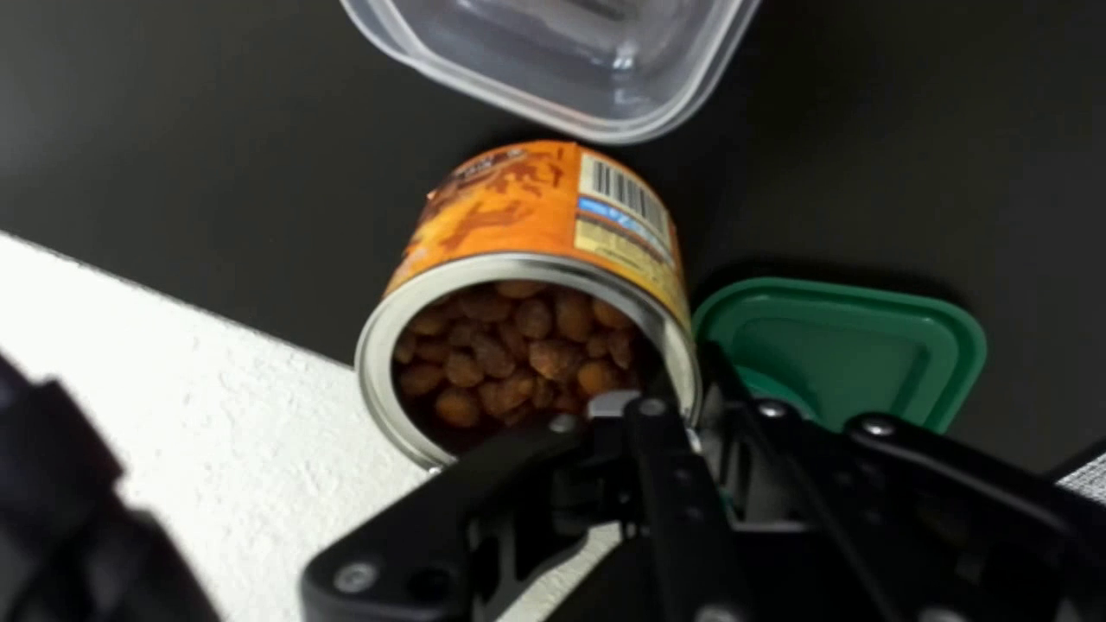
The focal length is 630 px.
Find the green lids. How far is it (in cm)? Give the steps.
Position in the image: (842, 345)
Opposite edges: (704, 338), (978, 377)
Size in pixels = sqrt((978 - 704)^2 + (377 - 338)^2) = 277 px
Actual size: about 8.5 cm
Depth = focal length * actual size / size in pixels = 630 * 8.5 / 277 = 19.3 cm
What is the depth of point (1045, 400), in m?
0.209
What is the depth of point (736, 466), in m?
0.132
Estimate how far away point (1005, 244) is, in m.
0.180
